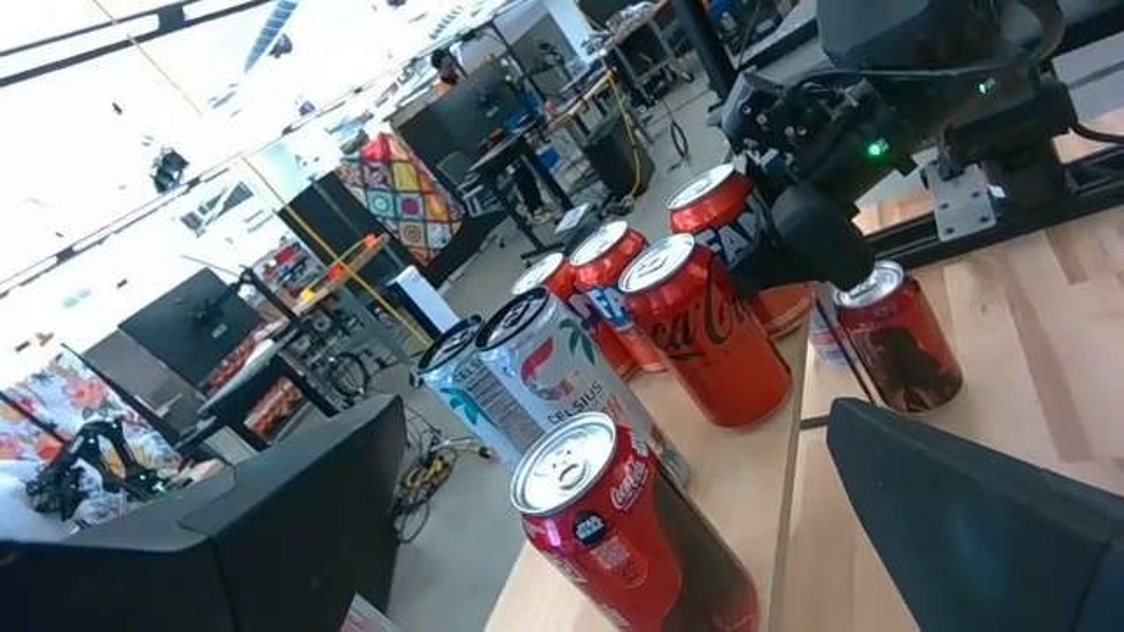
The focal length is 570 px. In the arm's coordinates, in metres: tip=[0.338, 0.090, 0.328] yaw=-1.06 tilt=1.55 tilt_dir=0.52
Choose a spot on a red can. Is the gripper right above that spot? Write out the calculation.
Red can: at (712, 325)
Where the gripper would land: below the image
Error right in the image ≈ 0.024 m
Error up in the image ≈ 0.216 m
Image right, in the arm's axes = (cos(yaw), sin(yaw)) = (cos(-1.06), sin(-1.06)) = (0.489, -0.872)
Image up, in the arm's axes = (-sin(yaw), cos(yaw)) = (0.872, 0.489)
Move = error right × image right + error up × image up = 0.024 × (0.489, -0.872) + 0.216 × (0.872, 0.489) = (0.200, 0.085) m
Goal = tip + move = (0.338, 0.090) + (0.200, 0.085) = (0.538, 0.175) m
Distance to move = √(0.200² + 0.085²) = 0.217 m
Lined up (within 0.02 m)? 0.217 ≥ 0.02, so no
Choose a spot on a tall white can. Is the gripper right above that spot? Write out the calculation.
Tall white can: at (547, 376)
Where the gripper would land: below the image
Error right in the image ≈ -0.065 m
Error up in the image ≈ 0.184 m
Image right, in the arm's axes = (cos(yaw), sin(yaw)) = (cos(-1.06), sin(-1.06)) = (0.489, -0.872)
Image up, in the arm's axes = (-sin(yaw), cos(yaw)) = (0.872, 0.489)
Move = error right × image right + error up × image up = -0.065 × (0.489, -0.872) + 0.184 × (0.872, 0.489) = (0.129, 0.147) m
Goal = tip + move = (0.338, 0.090) + (0.129, 0.147) = (0.467, 0.237) m
Distance to move = √(0.129² + 0.147²) = 0.196 m
Lined up (within 0.02 m)? 0.196 ≥ 0.02, so no
